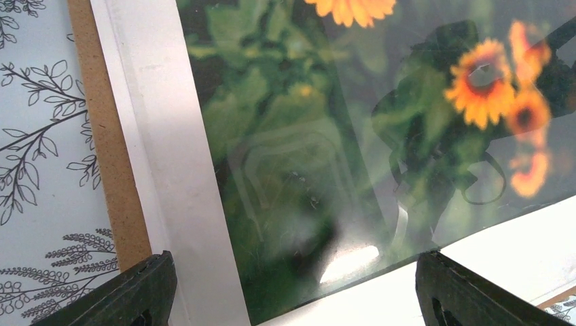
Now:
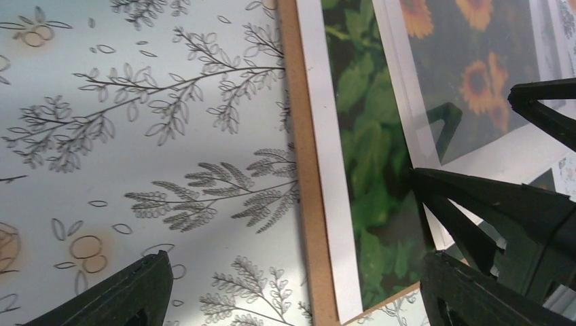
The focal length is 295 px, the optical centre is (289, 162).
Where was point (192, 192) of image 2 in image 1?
[59, 273]
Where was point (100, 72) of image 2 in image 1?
out of view
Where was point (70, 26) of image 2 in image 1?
out of view
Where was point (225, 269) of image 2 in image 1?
out of view
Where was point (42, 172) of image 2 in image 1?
out of view
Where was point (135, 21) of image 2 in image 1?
out of view
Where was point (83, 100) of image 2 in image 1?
out of view
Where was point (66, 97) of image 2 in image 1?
out of view
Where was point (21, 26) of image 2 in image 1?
out of view
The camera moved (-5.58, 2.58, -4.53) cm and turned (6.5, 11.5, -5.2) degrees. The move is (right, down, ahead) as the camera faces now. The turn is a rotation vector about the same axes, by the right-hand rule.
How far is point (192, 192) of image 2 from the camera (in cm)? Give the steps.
In image 1: (59, 273)
Lens distortion: small
Without the rotation = (59, 273) rotated by (-6.5, -11.5, 5.2) degrees = (-88, 313)
Parallax in x = -88 - 192 = -280 px
Pixels from centre = -88 - 289 = -377 px
Depth = (focal length × move right - pixels from centre × move ahead) / parallax = (295 × (-5.58) - (-377) × (-4.53)) / (-280) = (-1646.1 - 1707.81) / (-280) = -3353.91 / (-280) = 12.0 cm
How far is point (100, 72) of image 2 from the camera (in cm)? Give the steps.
In image 1: out of view, so can't triangulate
Depth ≈ 10.4 cm
